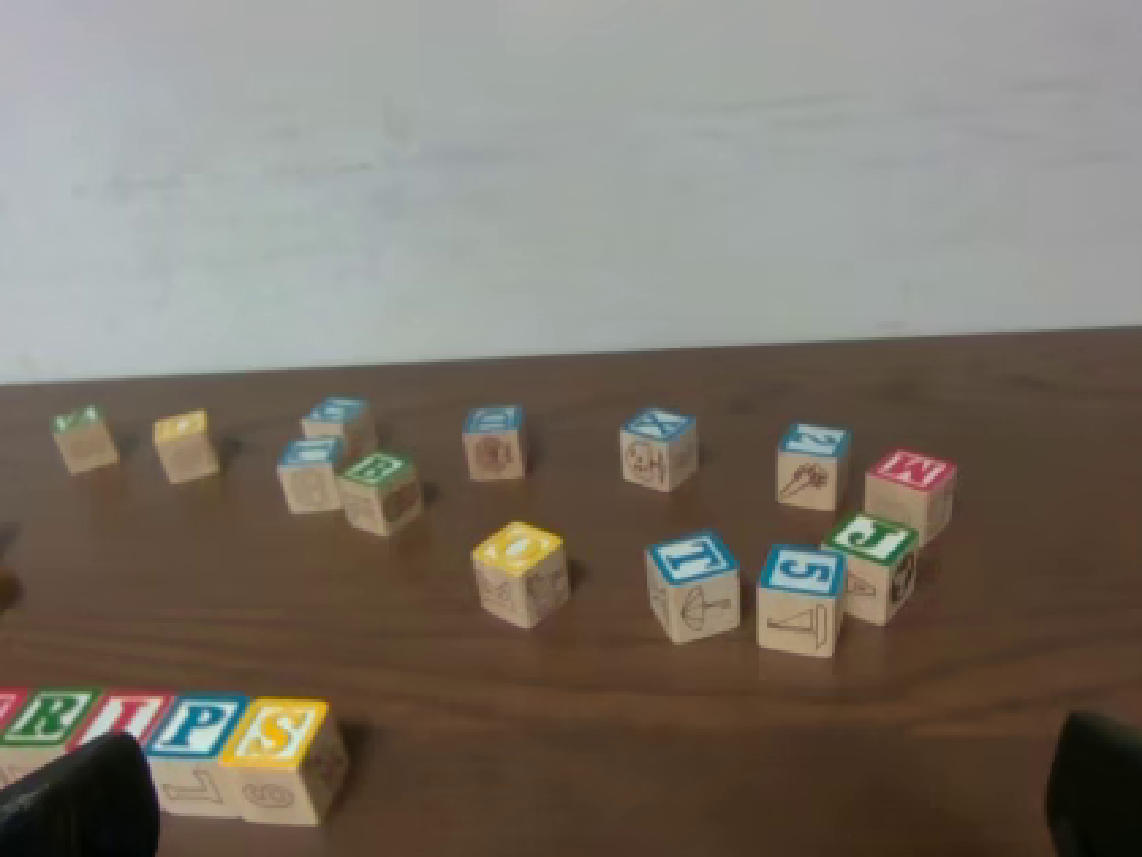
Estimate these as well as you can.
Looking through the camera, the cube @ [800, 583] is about 337 mm away.
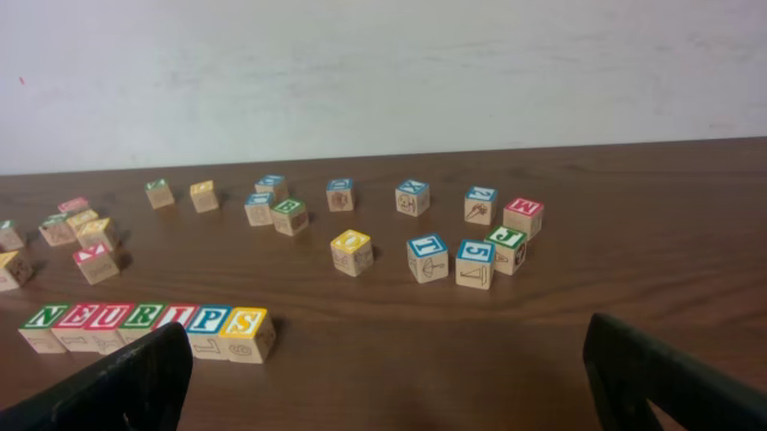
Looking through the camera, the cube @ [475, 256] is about 337 mm away.
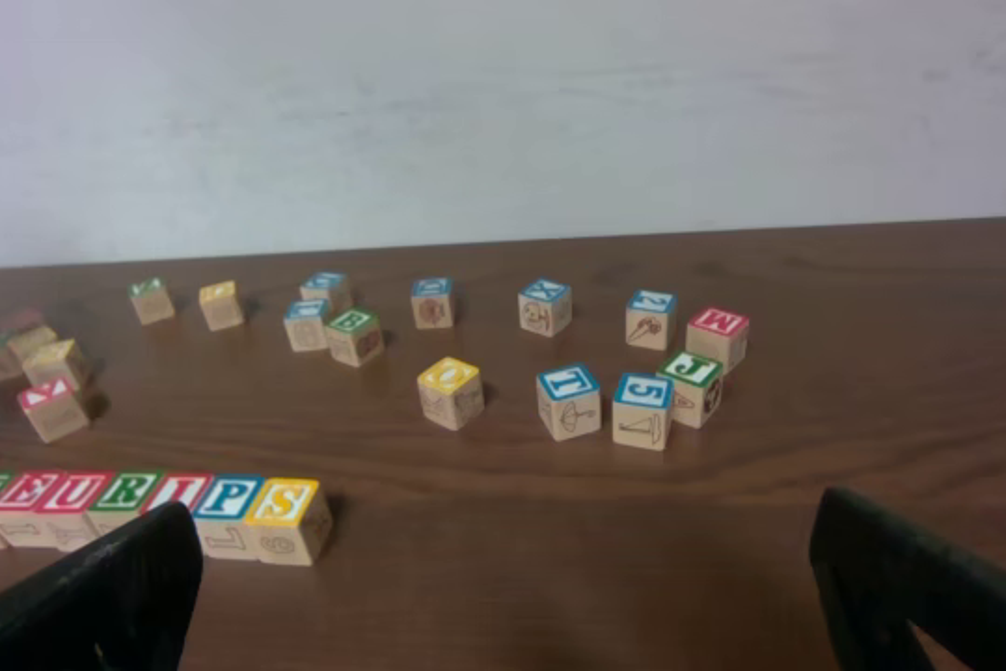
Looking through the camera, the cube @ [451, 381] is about 374 mm away.
